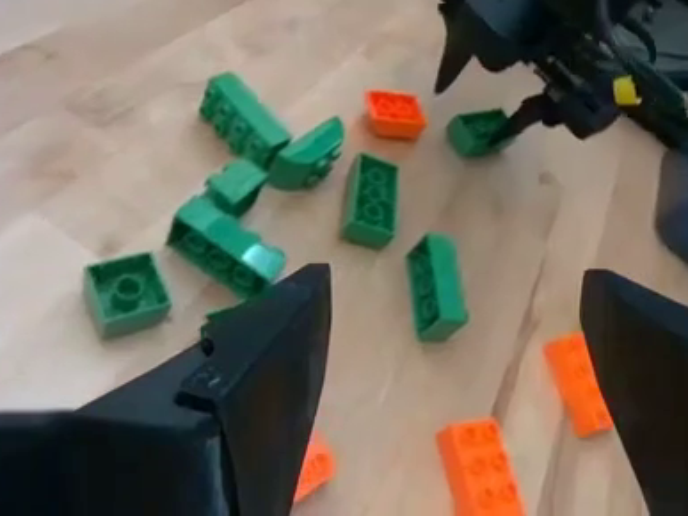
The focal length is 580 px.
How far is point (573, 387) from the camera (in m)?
0.40
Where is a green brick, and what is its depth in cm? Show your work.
Location: (125, 290)
Endpoints: (117, 260), (136, 330)
Apparent size = sqrt((136 - 117)^2 + (330 - 260)^2) = 73 px
Physical size: about 3.7 cm
Distance = focal length * physical size / apparent size = 580 * 3.7 / 73 = 29.4 cm
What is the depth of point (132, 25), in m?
0.41
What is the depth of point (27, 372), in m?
0.26
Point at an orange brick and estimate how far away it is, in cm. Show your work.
Location: (477, 463)
Endpoints: (448, 479), (509, 463)
Apparent size = sqrt((509 - 448)^2 + (479 - 463)^2) = 63 px
Physical size: about 3.5 cm
Distance = focal length * physical size / apparent size = 580 * 3.5 / 63 = 32.2 cm
